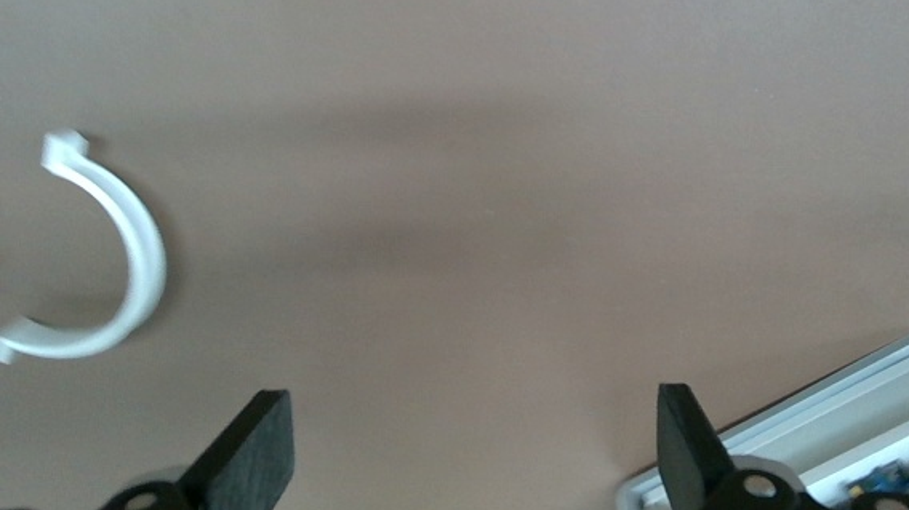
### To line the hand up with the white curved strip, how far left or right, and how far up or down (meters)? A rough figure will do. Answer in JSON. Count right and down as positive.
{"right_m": -0.32, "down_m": -0.05}

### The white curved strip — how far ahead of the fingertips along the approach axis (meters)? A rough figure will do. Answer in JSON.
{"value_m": 0.29}

